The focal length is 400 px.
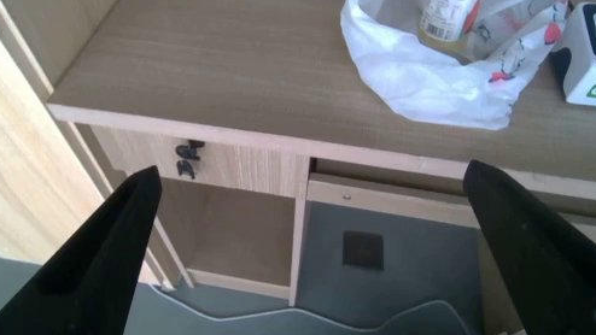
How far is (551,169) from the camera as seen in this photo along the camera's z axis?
0.443 metres

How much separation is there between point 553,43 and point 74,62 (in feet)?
1.924

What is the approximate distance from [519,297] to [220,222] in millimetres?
977

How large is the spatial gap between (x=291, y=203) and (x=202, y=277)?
30.7 centimetres

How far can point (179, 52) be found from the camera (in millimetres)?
528

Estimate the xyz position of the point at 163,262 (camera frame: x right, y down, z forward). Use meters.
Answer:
(-0.317, 0.226, 0.918)

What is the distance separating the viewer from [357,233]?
1.194 meters

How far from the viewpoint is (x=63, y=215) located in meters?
0.718

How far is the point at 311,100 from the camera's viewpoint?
48.5 centimetres

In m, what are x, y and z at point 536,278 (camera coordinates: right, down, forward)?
(0.057, 0.027, 0.097)

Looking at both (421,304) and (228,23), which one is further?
(421,304)

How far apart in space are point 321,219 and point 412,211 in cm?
66.6

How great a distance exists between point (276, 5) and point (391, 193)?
1.054 ft

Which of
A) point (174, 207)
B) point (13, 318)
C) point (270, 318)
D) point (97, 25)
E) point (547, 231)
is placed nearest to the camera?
point (13, 318)

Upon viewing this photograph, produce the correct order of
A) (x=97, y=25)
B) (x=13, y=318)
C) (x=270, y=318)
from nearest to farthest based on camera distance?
(x=13, y=318), (x=97, y=25), (x=270, y=318)

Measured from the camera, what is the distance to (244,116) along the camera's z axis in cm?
46.4

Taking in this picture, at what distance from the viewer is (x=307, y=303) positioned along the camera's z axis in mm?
1052

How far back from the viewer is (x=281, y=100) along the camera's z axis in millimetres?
483

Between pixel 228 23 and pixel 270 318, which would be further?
pixel 270 318

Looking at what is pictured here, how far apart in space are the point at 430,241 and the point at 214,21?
35.63 inches

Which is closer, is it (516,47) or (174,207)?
(516,47)

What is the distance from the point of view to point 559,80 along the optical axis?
1.707ft

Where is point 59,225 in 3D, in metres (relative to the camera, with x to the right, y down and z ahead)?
(-0.473, 0.117, 0.761)
